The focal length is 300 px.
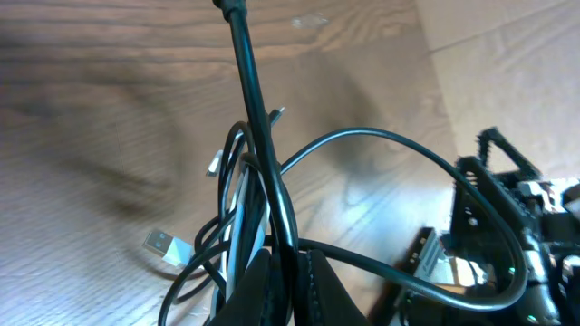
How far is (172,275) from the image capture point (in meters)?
0.24

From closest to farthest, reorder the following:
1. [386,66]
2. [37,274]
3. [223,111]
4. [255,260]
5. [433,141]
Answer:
[255,260] < [37,274] < [223,111] < [386,66] < [433,141]

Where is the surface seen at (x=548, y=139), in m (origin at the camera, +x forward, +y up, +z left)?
(0.716, 0.060, -0.631)

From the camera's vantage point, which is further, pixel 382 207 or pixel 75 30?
pixel 382 207

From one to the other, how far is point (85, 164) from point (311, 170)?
0.24 meters

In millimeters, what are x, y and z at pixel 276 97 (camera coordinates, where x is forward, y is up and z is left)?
(348, 78, 18)

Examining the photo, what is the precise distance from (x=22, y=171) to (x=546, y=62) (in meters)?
0.92

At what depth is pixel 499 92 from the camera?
734 mm

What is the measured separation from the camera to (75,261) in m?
0.19

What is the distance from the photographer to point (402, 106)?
608mm

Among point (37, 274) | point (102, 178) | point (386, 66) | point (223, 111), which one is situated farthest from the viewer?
point (386, 66)

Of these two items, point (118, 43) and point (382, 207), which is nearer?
point (118, 43)

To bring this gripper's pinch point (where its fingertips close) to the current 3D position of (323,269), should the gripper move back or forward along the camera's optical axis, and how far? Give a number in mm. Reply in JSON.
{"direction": "back", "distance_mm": 19}

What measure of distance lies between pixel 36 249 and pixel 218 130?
161 mm

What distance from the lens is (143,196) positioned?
0.750 feet

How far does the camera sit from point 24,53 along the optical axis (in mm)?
188

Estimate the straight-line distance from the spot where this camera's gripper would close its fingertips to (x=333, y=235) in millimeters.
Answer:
307

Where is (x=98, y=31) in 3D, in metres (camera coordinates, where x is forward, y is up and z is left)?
(0.221, 0.100, 0.147)

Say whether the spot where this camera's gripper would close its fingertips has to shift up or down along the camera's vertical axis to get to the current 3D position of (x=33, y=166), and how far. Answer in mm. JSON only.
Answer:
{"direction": "up", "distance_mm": 32}

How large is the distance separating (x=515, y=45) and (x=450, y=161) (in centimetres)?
30.6

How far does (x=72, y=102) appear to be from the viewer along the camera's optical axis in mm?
203

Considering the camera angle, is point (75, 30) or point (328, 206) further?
point (328, 206)

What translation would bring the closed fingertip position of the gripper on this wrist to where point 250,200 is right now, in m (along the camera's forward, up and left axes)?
(0.008, 0.021, 0.014)

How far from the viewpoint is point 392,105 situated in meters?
0.57

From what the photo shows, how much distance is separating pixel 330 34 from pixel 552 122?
2.053ft

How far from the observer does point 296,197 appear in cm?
35.1

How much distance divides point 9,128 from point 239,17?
0.585 feet
